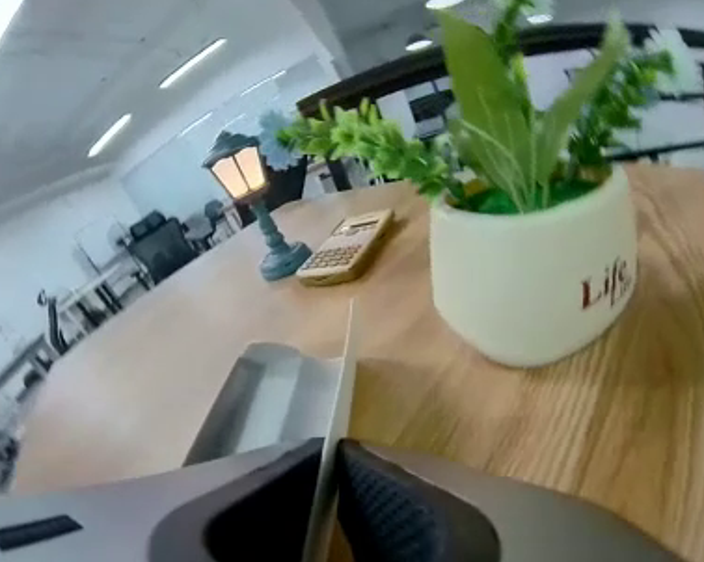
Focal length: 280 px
Need the closer of the surface at 220,302 and the surface at 151,421 to the camera. Answer: The surface at 151,421.
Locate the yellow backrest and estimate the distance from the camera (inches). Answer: Not in view.
Give me the range from the camera to the surface at 462,374. Answer: 5.8 inches.
At which pixel can you see a green plant, and how far away, in inches? Answer: 529,261, 4.5 inches
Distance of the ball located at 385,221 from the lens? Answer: Not in the image.
